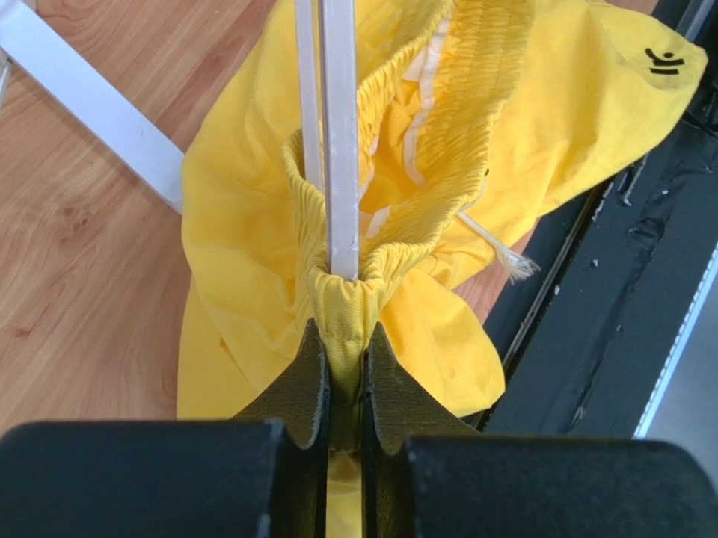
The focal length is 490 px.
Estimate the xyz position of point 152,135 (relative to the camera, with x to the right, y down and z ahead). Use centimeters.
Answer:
(-12.8, -8.3, 29.9)

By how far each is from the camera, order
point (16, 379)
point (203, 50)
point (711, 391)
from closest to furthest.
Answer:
point (16, 379) → point (203, 50) → point (711, 391)

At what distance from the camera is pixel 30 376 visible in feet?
0.934

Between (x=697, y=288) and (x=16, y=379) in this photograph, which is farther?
(x=697, y=288)

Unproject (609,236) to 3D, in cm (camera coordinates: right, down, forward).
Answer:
(20.8, -2.7, 40.4)

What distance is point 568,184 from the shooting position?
37.7 centimetres

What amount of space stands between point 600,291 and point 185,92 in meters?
0.349

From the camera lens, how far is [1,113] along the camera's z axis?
0.296m

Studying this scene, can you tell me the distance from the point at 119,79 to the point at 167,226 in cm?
10.2

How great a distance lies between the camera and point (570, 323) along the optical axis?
0.385 meters

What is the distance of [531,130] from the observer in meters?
0.375

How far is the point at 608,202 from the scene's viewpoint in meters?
0.408

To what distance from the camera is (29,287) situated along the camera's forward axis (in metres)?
0.290

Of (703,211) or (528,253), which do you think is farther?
(703,211)

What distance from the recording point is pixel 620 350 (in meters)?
0.392

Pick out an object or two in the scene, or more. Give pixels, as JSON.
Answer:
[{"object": "hanger", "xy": [339, 134]}]

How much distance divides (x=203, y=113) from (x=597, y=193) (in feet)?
1.050

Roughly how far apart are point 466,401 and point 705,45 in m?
0.406
